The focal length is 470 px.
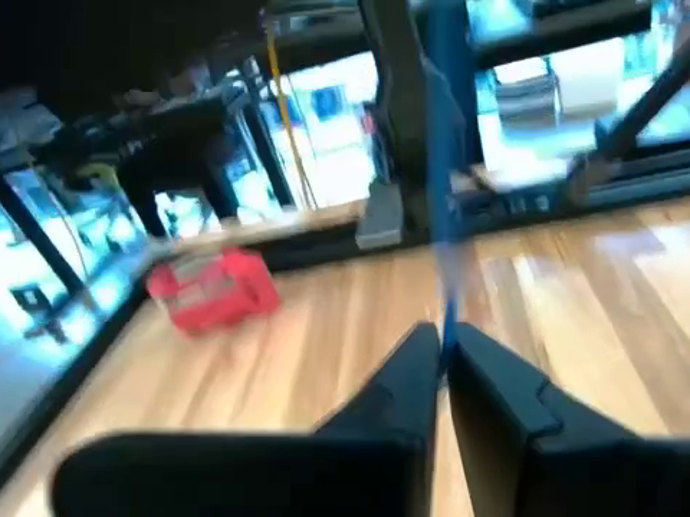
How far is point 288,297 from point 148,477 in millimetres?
470

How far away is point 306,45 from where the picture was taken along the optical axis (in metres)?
0.829

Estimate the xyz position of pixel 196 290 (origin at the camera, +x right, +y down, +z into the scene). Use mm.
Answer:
(-146, 32, 476)

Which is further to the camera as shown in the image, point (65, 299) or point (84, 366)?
point (65, 299)

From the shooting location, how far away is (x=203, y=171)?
7.181ft

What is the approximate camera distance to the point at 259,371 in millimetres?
420

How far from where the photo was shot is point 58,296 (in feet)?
8.954

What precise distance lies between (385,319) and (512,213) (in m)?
0.180

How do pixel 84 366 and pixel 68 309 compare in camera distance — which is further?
pixel 68 309

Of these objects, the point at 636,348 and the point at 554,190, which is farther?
the point at 554,190

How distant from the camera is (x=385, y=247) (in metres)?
0.515

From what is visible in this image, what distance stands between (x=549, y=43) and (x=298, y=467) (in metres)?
0.876

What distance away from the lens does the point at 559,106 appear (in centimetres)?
274.8

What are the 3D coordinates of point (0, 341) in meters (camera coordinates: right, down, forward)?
(-1.751, 0.424, 2.521)

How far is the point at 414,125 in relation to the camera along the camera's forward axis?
44.0 cm

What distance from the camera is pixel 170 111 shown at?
1753 mm

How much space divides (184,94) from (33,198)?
58.03 inches
